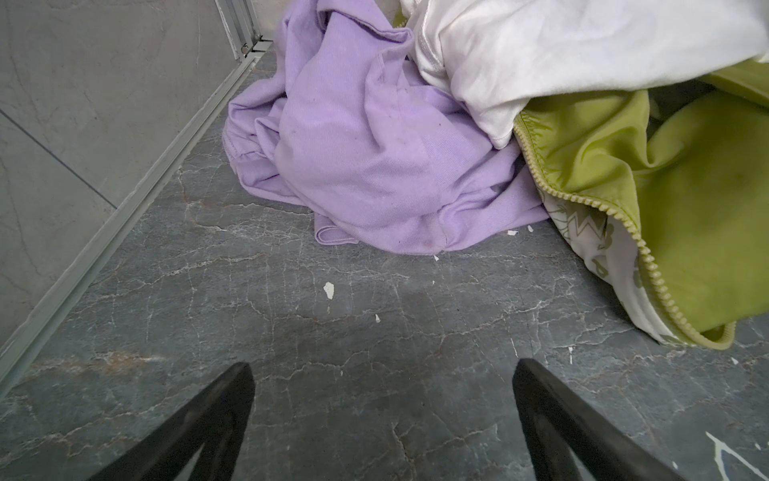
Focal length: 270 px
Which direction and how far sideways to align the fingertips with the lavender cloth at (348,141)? 0.019 meters left
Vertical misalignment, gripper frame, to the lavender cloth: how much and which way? 0.059 meters up
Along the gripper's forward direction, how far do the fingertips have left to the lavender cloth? 0.107 meters
